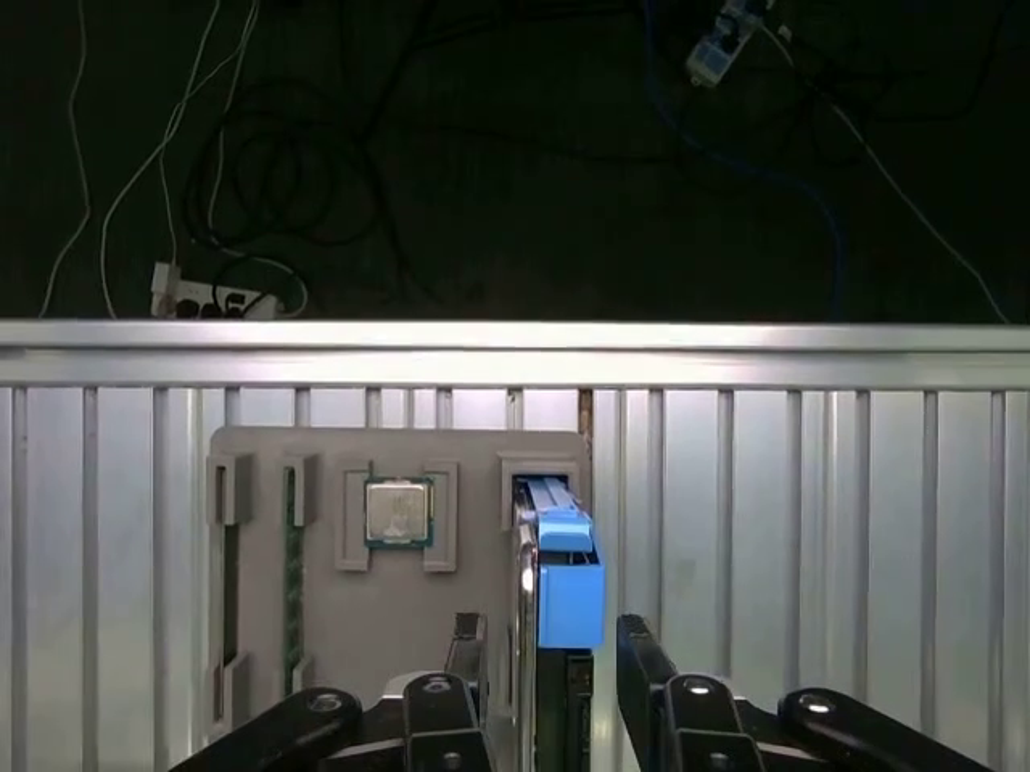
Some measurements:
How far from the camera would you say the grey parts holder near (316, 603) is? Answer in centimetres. approx. 34.9 cm
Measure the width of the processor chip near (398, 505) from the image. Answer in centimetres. approx. 3.4 cm
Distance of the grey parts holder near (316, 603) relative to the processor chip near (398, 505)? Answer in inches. approx. 2.9 in
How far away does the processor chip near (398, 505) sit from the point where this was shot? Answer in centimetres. approx. 33.7 cm
